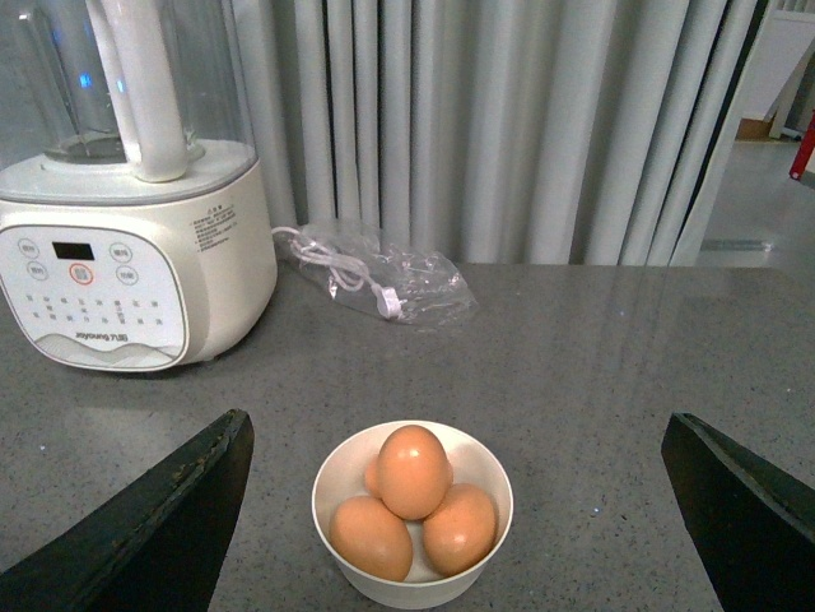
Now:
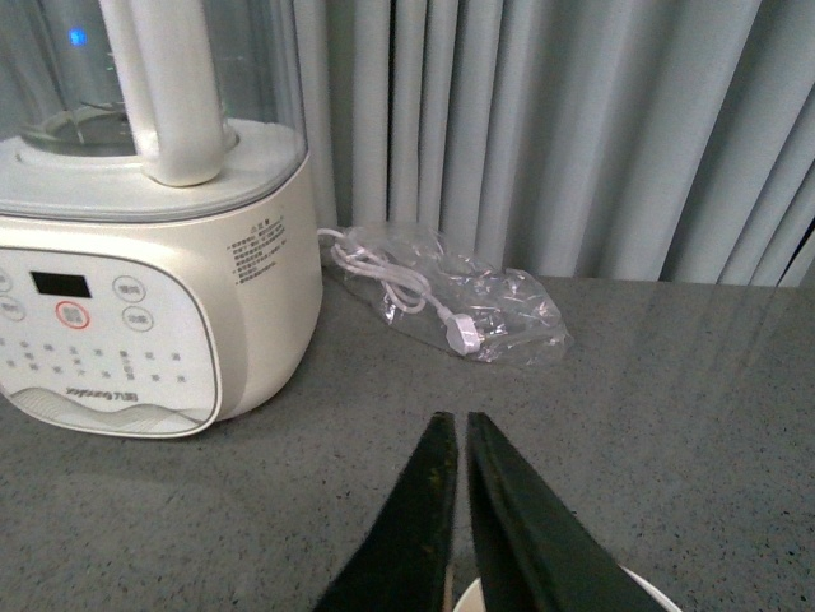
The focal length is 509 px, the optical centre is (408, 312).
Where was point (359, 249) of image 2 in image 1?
[312, 242]
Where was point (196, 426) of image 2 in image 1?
[171, 360]
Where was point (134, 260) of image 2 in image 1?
[124, 231]
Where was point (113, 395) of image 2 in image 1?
[110, 337]
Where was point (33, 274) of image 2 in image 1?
[54, 244]
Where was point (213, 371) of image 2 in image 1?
[182, 314]
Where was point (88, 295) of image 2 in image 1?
[92, 258]
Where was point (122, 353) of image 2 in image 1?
[116, 303]
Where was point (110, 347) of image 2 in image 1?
[107, 298]
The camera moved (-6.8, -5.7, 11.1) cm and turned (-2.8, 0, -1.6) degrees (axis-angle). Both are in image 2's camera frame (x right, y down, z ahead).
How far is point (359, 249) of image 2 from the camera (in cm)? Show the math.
Same point in image 1: (312, 242)
Lens distortion: small
Without the rotation = (312, 242) rotated by (2.8, 0, 1.6) degrees = (314, 214)
Shift in x = 314 - 359 = -45 px
Pixels from centre = 314 - 408 = -94 px
Depth = (focal length * move right - pixels from centre * move ahead) / shift = (509 * (-6.8) - (-94) * 11.1) / (-45) = (-3461.2 - (-1043.4)) / (-45) = -2417.8 / (-45) = 53.7 cm
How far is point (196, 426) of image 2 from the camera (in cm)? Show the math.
Same point in image 1: (171, 360)
Lens distortion: small
Without the rotation = (171, 360) rotated by (2.8, 0, 1.6) degrees = (171, 328)
Shift in y = 328 - 426 = -98 px
Pixels from centre = 328 - 312 = 16 px
Depth = (focal length * move down - pixels from centre * move ahead) / shift = (509 * (-5.7) - 16 * 11.1) / (-98) = (-2901.3 - 177.6) / (-98) = -3078.9 / (-98) = 31.4 cm
